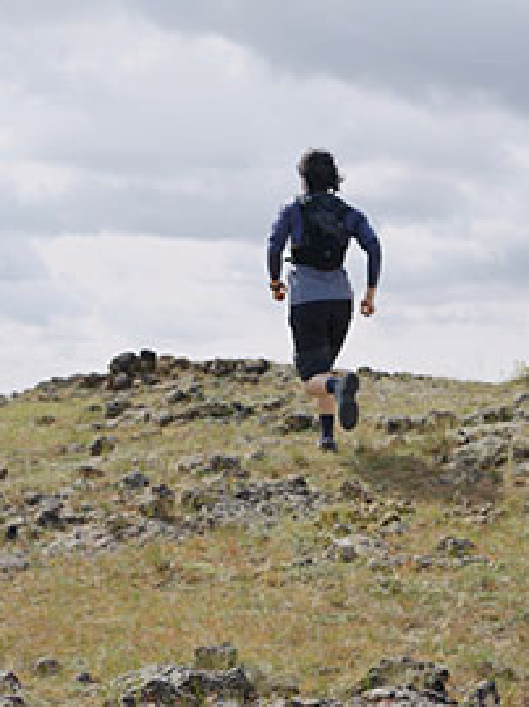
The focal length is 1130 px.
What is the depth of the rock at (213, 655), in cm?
849.2
